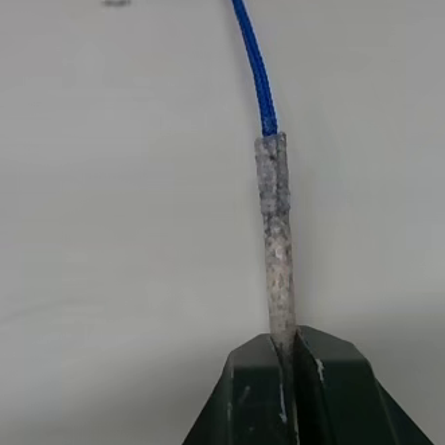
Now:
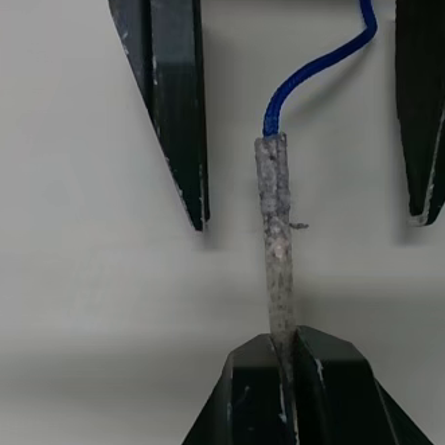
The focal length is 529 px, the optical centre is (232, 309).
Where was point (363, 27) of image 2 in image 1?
out of view
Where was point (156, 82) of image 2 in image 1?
moved
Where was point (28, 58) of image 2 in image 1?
out of view
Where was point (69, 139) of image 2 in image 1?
out of view
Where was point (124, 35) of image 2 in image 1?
out of view
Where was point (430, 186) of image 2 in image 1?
moved
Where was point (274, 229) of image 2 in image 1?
moved
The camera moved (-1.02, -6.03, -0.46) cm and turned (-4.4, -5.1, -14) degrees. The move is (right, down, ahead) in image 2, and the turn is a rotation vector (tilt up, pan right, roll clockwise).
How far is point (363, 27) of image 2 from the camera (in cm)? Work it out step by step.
In image 1: out of view, so can't triangulate
Depth by eye ≈ 12.3 cm
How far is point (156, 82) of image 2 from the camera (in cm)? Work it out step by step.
In image 1: it moved, so can't triangulate
Depth by eye ≈ 9.2 cm
